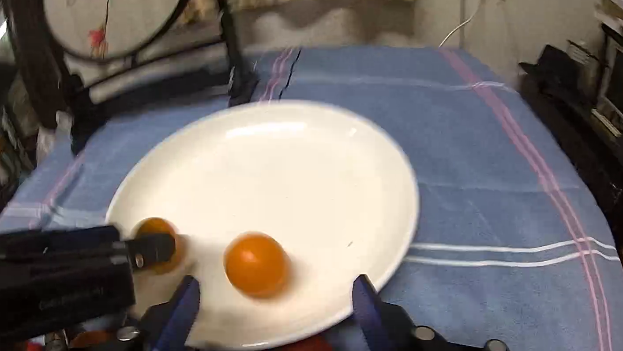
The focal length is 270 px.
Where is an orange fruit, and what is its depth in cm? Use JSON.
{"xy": [257, 265], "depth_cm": 14.7}
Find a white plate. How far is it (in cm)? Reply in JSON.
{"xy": [275, 112], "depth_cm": 28.5}
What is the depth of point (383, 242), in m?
0.166
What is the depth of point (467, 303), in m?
0.140
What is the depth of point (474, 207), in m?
0.188
